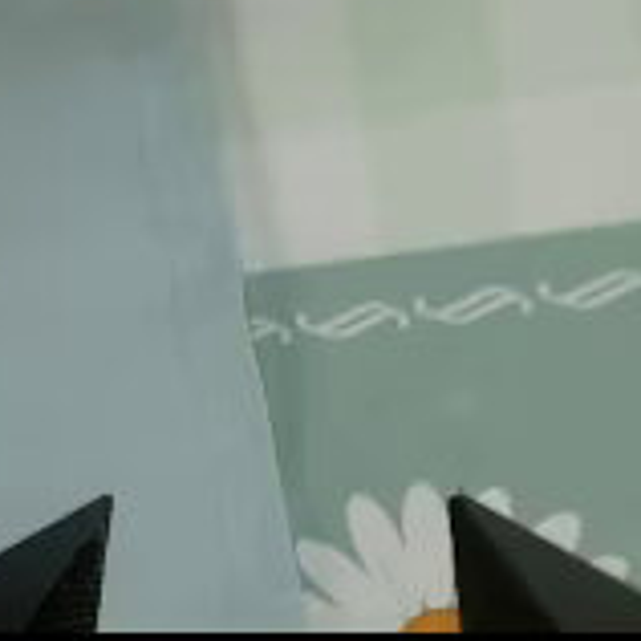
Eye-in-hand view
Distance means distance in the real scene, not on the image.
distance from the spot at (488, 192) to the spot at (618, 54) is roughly 0.051 metres
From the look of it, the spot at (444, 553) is 0.287 metres from the camera.
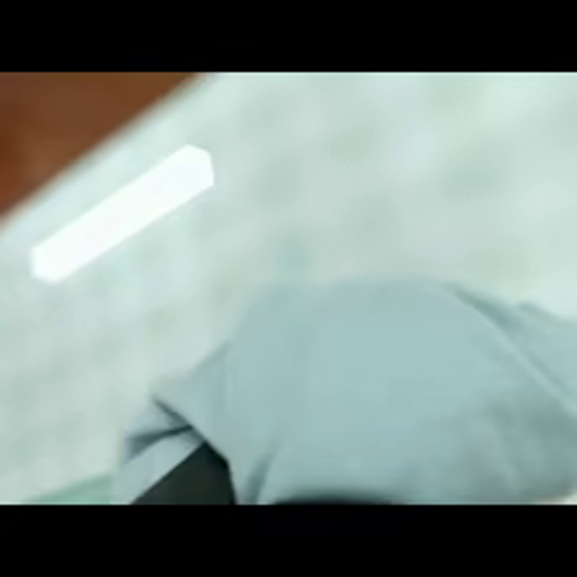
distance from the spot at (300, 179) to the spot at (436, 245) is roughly 0.141 metres
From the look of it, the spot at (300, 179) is 0.518 metres from the camera.
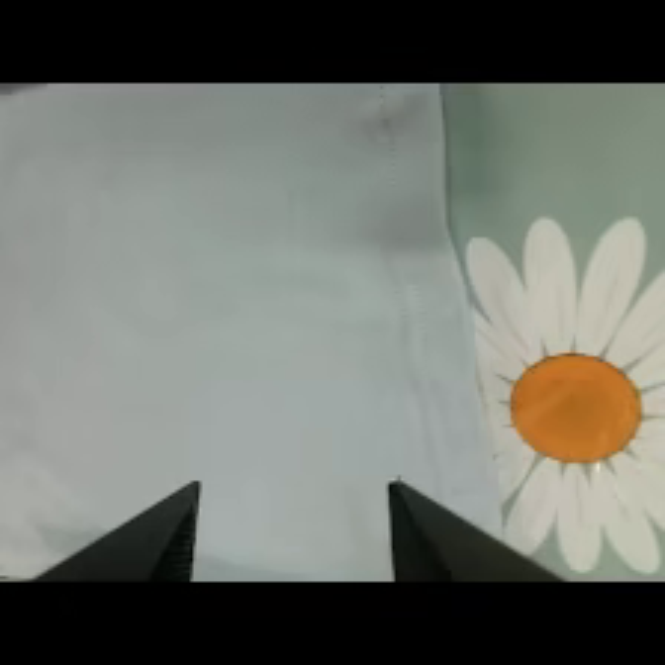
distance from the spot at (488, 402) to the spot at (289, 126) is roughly 0.111 metres
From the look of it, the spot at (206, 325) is 0.261 metres from the camera.
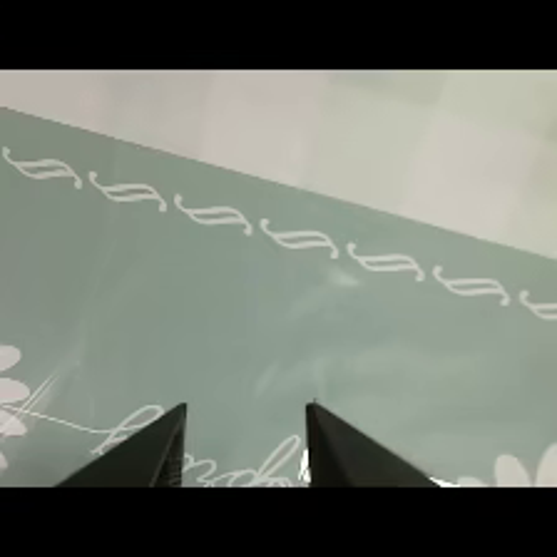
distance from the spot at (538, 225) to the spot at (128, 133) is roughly 0.160 metres
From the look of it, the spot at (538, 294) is 0.226 metres from the camera.
